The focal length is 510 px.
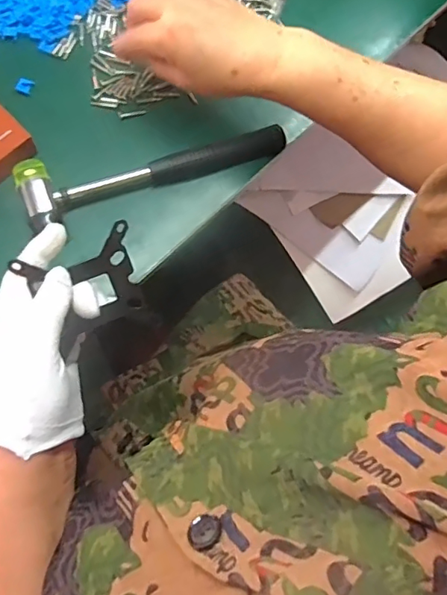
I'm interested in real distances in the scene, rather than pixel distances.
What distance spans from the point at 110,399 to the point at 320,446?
1.014 ft

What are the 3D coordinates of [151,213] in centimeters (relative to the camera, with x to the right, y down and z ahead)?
(-6.6, -7.7, 45.4)

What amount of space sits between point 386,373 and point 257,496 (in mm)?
87

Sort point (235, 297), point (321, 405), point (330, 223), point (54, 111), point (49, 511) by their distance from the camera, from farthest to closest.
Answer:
point (330, 223) → point (235, 297) → point (54, 111) → point (49, 511) → point (321, 405)

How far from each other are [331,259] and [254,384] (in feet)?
2.323

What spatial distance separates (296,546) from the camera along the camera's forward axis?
23.6 centimetres

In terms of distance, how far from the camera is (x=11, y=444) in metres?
0.329

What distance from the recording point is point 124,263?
1.181ft

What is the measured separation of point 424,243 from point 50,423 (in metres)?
0.299

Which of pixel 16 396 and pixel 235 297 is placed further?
pixel 235 297

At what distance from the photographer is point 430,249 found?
398mm

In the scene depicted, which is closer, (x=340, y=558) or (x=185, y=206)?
(x=340, y=558)

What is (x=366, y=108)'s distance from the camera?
380mm

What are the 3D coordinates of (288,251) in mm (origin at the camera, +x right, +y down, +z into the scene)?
(122, -91, 974)

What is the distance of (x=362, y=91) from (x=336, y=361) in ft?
0.686

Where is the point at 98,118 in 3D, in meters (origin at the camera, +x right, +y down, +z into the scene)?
(-0.118, -0.170, 0.454)

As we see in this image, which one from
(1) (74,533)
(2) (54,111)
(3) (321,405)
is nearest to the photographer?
(3) (321,405)

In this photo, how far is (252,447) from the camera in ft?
0.894

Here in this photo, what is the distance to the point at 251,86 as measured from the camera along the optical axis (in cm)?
38.2

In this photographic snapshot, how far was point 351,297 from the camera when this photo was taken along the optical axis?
102.5 cm

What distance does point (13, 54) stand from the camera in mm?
455

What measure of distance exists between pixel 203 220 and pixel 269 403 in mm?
206
